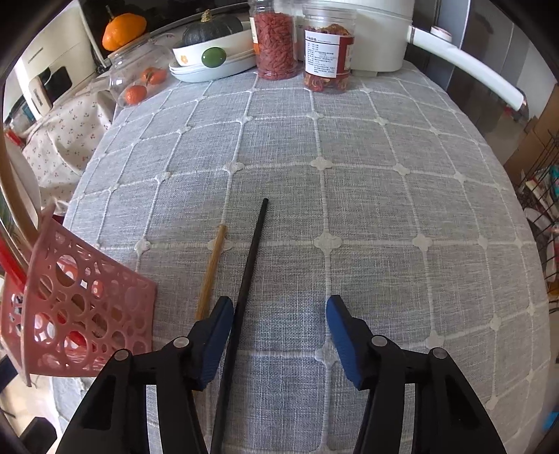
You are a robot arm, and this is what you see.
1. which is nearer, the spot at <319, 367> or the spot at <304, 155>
The spot at <319, 367>
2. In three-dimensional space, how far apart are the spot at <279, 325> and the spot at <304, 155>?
13.2 centimeters
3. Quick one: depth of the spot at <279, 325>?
12.0 centimeters
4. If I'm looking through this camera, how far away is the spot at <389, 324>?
11.4 centimeters
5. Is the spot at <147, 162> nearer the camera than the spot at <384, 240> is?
Nope
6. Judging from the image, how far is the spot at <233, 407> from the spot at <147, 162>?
23.3 centimeters
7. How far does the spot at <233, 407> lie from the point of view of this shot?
10.1 centimeters
